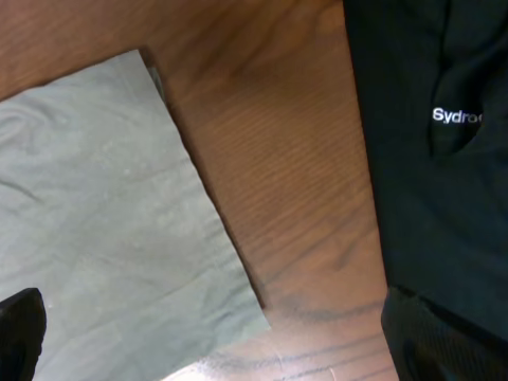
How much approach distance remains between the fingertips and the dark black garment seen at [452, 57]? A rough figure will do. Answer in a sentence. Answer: The fingertips would come level with the dark black garment seen at [452, 57] after a forward move of 21 cm.
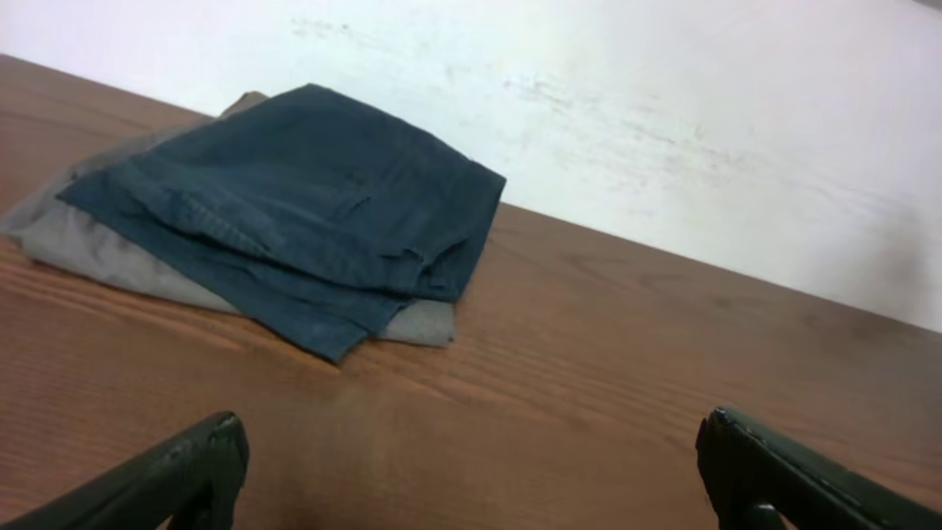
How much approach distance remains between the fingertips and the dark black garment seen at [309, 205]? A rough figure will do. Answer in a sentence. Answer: The fingertips would come level with the dark black garment seen at [309, 205] after a forward move of 31 cm.
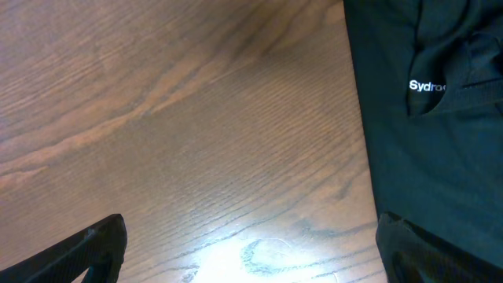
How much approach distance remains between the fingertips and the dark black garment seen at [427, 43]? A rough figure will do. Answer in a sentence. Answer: The fingertips would come level with the dark black garment seen at [427, 43] after a forward move of 21 cm.
